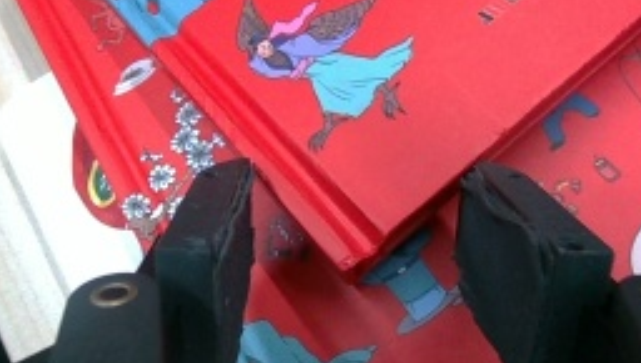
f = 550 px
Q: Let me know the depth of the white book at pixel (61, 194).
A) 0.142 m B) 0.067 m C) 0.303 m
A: A) 0.142 m
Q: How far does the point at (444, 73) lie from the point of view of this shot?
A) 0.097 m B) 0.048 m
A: A) 0.097 m
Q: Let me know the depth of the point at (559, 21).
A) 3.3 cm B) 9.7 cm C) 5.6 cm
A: B) 9.7 cm
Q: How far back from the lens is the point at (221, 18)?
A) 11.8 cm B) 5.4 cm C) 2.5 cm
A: A) 11.8 cm
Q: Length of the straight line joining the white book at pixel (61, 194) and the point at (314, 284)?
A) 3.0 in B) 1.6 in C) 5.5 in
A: A) 3.0 in
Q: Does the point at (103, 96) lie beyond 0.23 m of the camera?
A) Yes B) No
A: B) No
